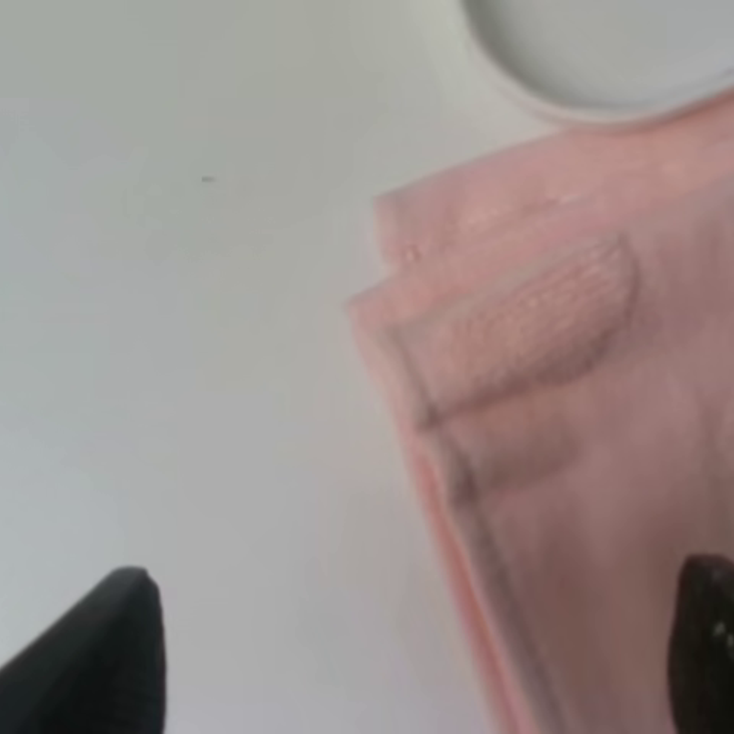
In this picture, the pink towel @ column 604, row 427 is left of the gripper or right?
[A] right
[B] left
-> [A]
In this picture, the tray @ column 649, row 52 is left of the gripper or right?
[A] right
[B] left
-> [A]
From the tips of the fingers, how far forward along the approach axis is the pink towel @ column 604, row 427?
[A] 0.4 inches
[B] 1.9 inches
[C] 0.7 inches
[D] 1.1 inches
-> [B]
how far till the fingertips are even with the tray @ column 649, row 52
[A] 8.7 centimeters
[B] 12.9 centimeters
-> [A]
